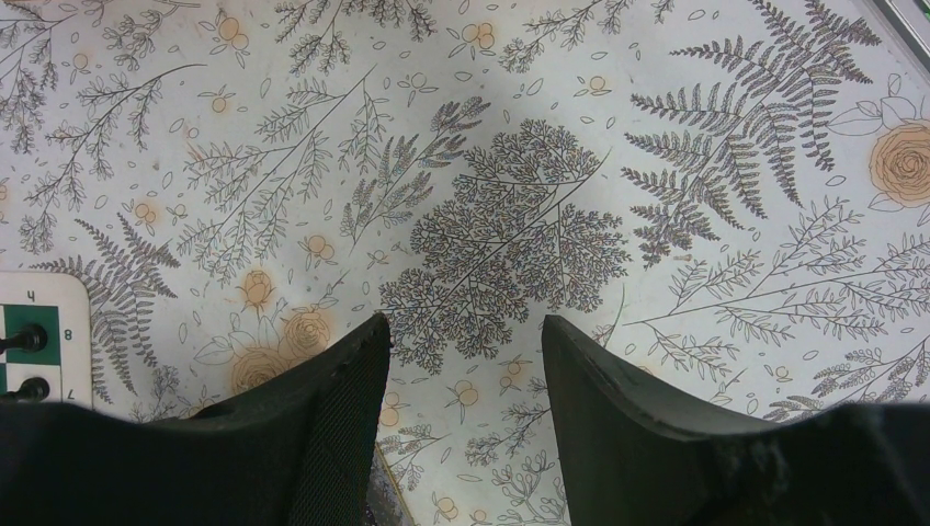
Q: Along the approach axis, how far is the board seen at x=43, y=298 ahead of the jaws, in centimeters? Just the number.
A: 8.8
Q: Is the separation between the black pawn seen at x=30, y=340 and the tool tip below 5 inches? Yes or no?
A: No
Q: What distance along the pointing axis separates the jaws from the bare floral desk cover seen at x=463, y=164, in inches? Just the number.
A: 5.0
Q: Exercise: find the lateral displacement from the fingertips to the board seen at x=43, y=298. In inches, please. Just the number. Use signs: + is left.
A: 10.3
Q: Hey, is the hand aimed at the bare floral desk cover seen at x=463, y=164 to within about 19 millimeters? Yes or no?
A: No
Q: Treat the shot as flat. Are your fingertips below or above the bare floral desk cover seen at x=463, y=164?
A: Below
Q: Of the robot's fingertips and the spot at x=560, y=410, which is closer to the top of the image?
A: The robot's fingertips
